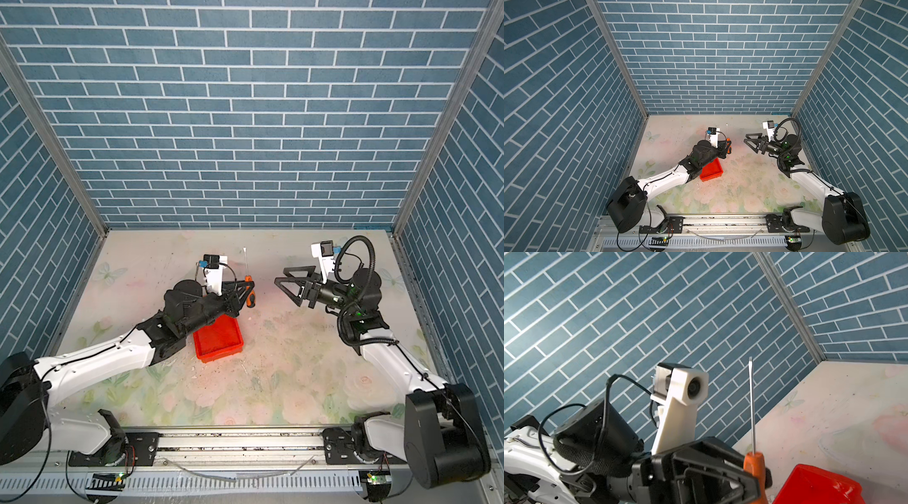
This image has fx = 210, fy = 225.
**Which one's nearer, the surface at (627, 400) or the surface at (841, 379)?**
The surface at (841, 379)

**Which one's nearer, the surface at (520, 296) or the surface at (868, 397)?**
The surface at (868, 397)

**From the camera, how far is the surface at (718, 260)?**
About 74.9 cm

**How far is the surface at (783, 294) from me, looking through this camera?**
About 78.3 cm

